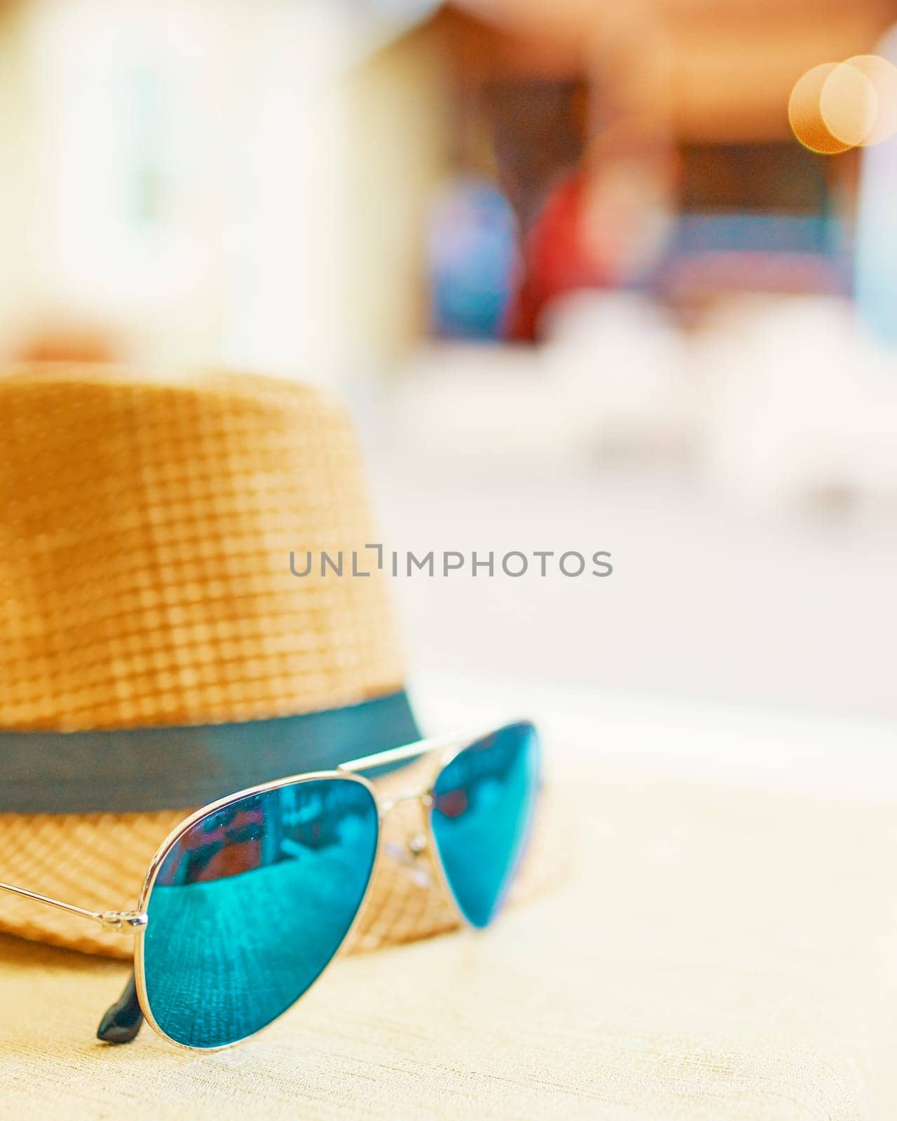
* **the blue mirrored lens located at (256, 908) z-depth:** 325 millimetres.
* **the point at (251, 715) z distance from camera:** 333 millimetres.
* **the point at (193, 600) depth from viewpoint:** 332 millimetres.
* **depth of the point at (821, 879):** 345 millimetres.
* **lens-to-point at (656, 860) distance:** 347 millimetres.
